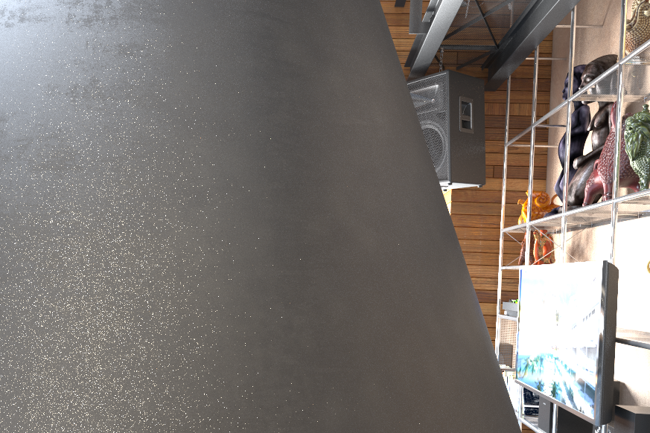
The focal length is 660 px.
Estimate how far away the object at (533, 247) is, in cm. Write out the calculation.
Opposite edges: (535, 229), (535, 264)
Real size ≈ 22.8 cm
Size in the image = 264 - 229 = 35 px
Depth = focal length · real size / size in the image = 660 · 22.8 / 35 = 429.9 cm
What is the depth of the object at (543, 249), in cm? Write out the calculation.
Opposite edges: (544, 229), (544, 263)
Real size ≈ 20.8 cm
Size in the image = 263 - 229 = 34 px
Depth = focal length · real size / size in the image = 660 · 20.8 / 34 = 403.8 cm
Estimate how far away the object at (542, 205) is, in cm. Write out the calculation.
Opposite edges: (518, 222), (559, 198)
Real size ≈ 28.8 cm
Size in the image = √((559 - 518)² + (222 - 198)²) = 48 px
Depth = focal length · real size / size in the image = 660 · 28.8 / 48 = 396.0 cm
